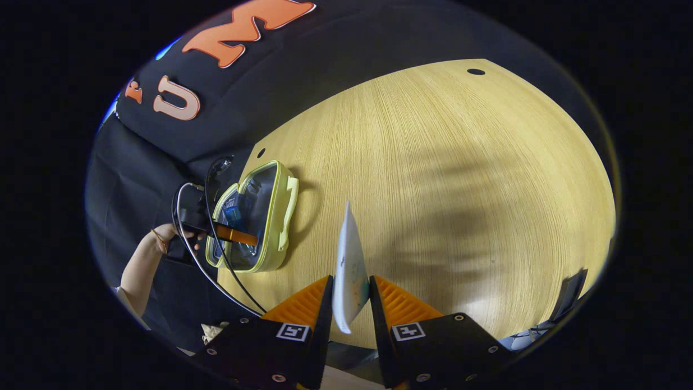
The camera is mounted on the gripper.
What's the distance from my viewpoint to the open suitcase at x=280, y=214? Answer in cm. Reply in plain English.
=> Along the camera's viewing axis, the open suitcase at x=280, y=214 is 33.2 cm out.
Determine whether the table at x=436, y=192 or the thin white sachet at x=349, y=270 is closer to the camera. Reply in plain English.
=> Looking at the table at x=436, y=192 and the thin white sachet at x=349, y=270, what sits nearer the lens is the thin white sachet.
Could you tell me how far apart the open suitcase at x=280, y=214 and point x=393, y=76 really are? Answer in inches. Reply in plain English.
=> The 3D distance between the open suitcase at x=280, y=214 and point x=393, y=76 comes to 20.8 in.
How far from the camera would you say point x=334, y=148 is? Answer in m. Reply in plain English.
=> The camera sees point x=334, y=148 at a depth of 0.400 m.
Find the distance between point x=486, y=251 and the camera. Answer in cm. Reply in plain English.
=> The camera is separated from point x=486, y=251 by 15.9 cm.
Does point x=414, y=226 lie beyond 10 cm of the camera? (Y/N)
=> Y
